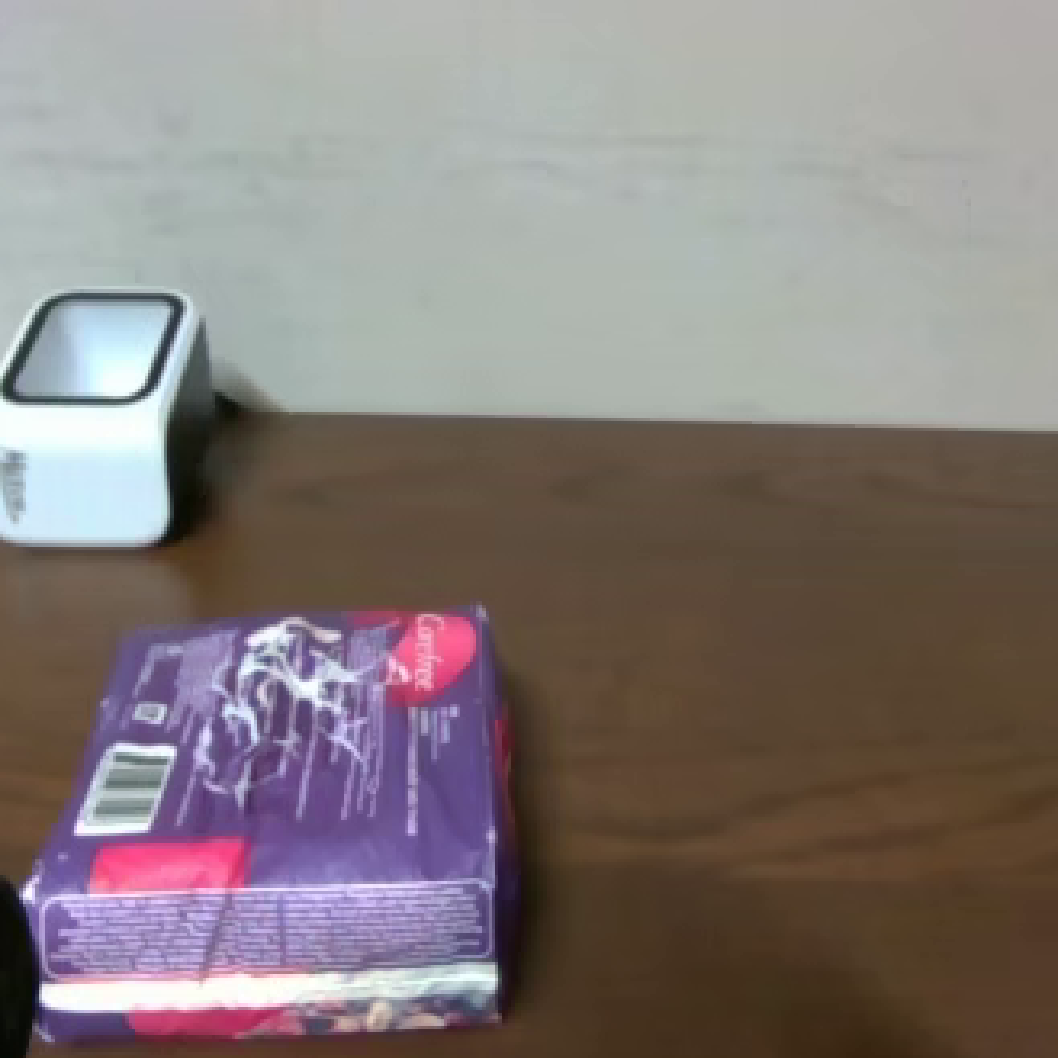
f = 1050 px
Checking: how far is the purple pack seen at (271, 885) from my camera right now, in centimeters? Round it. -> 24 centimeters
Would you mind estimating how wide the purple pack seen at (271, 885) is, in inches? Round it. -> 4 inches
